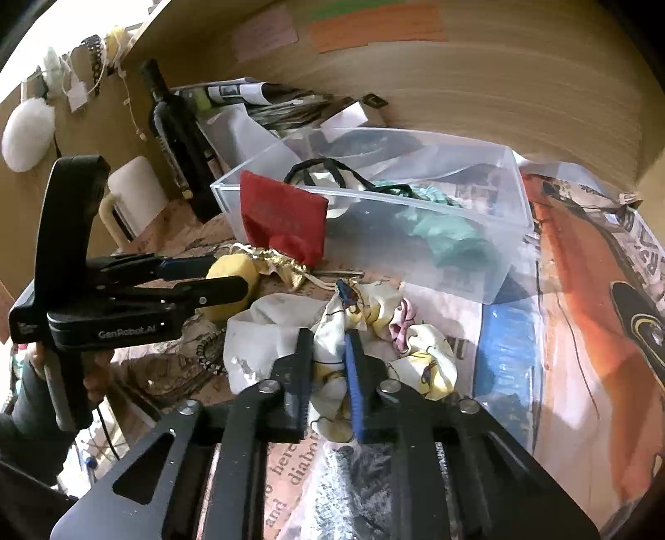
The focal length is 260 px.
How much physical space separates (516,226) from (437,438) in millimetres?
103

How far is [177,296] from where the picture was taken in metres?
0.134

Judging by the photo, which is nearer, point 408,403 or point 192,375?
point 408,403

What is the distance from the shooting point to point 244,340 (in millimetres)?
134

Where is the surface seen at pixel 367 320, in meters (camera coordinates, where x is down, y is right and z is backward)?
(0.022, 0.019, -0.121)

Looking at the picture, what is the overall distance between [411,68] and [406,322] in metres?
0.327

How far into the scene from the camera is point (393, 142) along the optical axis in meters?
0.245

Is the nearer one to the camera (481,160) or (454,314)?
(454,314)

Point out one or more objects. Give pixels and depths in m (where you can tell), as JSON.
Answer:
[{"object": "green cloth", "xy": [449, 237], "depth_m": 0.129}, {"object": "silver foil packet", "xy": [353, 490]}, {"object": "patterned cream cloth", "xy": [374, 332], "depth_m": 0.121}]

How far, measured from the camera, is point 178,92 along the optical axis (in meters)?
0.291

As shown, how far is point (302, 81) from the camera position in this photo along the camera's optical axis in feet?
1.066

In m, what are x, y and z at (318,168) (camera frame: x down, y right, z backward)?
(-0.109, -0.010, -0.248)

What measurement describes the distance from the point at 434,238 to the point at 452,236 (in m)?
0.011

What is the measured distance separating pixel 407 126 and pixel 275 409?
14.62 inches

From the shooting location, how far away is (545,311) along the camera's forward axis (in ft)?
0.420

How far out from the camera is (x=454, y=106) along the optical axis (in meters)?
0.250

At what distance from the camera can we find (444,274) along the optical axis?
151 millimetres

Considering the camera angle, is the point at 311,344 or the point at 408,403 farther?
the point at 311,344
